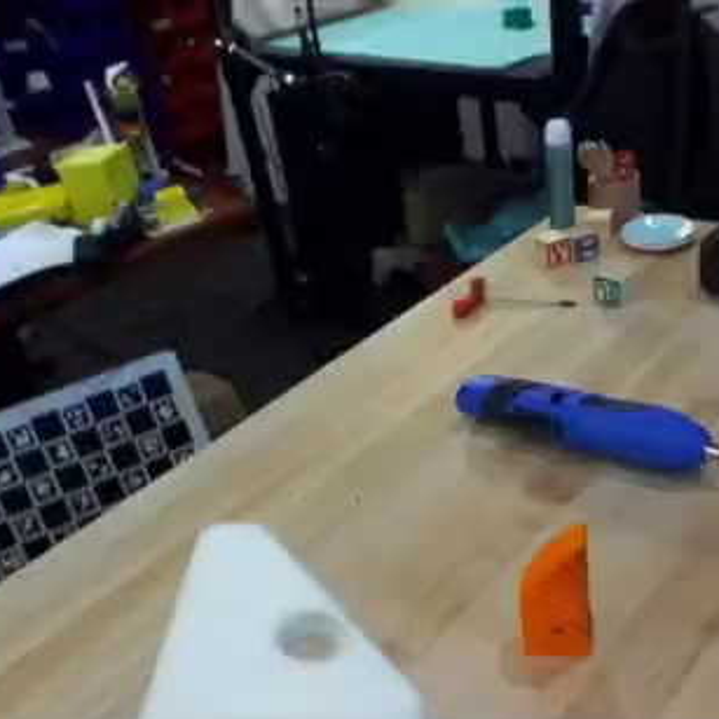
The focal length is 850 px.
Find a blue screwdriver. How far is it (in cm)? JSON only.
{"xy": [584, 422], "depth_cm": 64.1}
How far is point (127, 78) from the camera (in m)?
1.745
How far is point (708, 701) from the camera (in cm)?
46.6
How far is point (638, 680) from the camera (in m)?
0.484
